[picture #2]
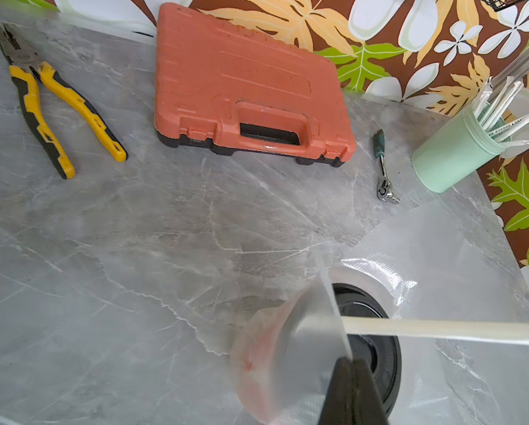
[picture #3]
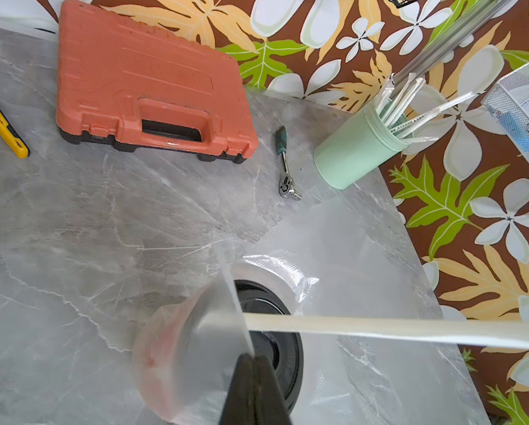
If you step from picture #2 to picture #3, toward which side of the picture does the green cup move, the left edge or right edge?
Left edge

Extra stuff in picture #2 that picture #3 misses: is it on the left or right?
Left

